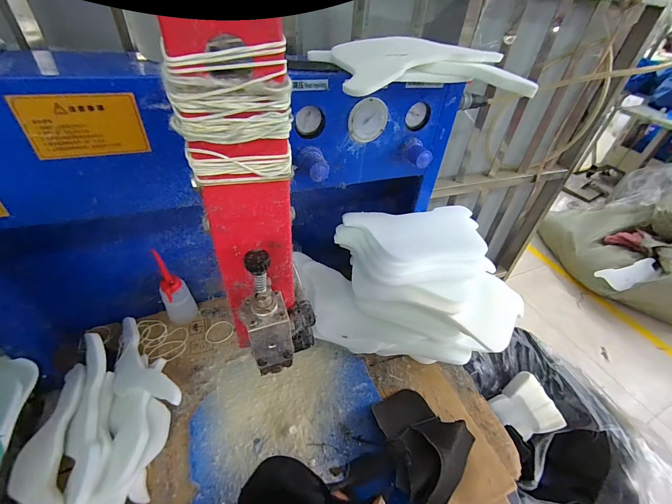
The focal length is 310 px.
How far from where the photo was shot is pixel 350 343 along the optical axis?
0.553 metres

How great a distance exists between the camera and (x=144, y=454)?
428 millimetres

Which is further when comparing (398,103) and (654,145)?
(654,145)

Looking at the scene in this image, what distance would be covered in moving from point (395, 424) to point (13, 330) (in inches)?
22.46

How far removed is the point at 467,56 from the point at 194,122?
1.164 feet

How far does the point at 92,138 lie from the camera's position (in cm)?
32.3

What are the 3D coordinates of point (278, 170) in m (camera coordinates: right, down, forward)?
(-0.038, -0.053, 0.205)

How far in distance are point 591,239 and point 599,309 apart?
0.390 meters

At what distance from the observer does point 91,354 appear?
1.657ft

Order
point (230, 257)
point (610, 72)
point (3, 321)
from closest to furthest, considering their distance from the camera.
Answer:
point (230, 257), point (3, 321), point (610, 72)

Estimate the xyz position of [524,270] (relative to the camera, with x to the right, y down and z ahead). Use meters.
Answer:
(1.083, 0.106, 1.799)

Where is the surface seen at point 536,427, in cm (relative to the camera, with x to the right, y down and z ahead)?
(45.7, 39.9, 71.4)

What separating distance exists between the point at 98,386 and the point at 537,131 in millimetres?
1030

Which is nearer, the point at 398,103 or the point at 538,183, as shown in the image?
the point at 398,103

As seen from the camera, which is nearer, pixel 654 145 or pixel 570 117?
pixel 570 117

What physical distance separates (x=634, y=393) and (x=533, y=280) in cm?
62.7

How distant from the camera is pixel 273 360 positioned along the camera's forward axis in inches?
11.54

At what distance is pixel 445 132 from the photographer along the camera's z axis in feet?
1.592

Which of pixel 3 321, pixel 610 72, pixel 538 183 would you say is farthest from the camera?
pixel 538 183

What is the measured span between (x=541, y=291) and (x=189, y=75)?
1918 millimetres

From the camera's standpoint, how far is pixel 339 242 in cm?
54.4

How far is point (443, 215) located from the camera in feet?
1.845

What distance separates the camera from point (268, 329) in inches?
10.32
